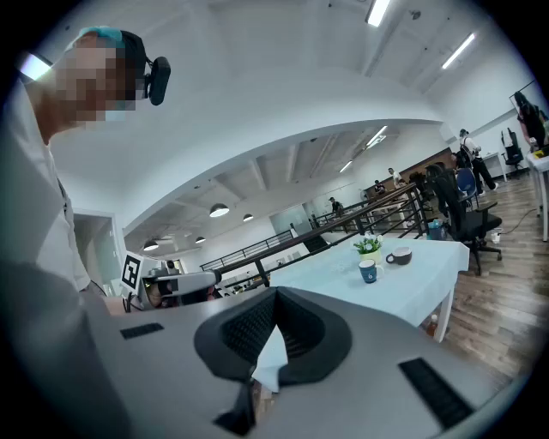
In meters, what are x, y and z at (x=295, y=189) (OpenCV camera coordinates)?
(0.920, -1.419, 5.820)

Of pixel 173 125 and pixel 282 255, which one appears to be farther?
pixel 282 255

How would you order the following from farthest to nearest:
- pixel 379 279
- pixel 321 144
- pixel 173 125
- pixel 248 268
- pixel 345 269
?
pixel 248 268 > pixel 321 144 > pixel 173 125 > pixel 345 269 > pixel 379 279

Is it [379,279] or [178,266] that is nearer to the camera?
[379,279]

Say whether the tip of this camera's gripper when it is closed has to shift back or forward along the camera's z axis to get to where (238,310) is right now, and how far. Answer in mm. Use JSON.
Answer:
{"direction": "back", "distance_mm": 42}

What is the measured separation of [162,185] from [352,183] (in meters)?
6.980

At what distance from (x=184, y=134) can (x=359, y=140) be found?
19.676 feet

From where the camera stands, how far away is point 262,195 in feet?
19.033

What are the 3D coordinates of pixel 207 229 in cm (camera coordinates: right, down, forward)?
(-315.5, 39.9, 557.3)

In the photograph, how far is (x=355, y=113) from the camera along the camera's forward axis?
1544mm

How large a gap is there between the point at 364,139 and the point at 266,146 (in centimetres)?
521.1

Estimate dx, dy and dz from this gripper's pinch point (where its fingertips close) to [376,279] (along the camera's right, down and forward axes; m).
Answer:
(0.486, 0.225, 0.389)

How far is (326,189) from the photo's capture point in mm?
5720

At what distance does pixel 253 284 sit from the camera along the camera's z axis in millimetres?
1356

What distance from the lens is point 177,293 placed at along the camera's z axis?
154 millimetres

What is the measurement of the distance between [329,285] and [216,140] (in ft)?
6.705

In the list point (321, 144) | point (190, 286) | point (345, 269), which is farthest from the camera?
point (321, 144)

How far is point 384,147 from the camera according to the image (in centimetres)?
391.5

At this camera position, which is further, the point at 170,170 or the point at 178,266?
the point at 178,266

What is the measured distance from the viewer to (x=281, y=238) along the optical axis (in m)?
6.324

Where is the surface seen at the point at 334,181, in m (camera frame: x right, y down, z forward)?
(2.777, -1.871, 5.698)

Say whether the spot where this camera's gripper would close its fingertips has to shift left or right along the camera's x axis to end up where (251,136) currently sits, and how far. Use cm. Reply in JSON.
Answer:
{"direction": "left", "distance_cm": 30.8}

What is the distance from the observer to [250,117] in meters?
1.526

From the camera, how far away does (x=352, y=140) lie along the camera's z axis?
423.4 centimetres

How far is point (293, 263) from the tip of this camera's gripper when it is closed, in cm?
132.7

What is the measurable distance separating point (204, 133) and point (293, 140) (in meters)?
1.281

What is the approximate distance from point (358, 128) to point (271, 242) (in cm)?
550.9
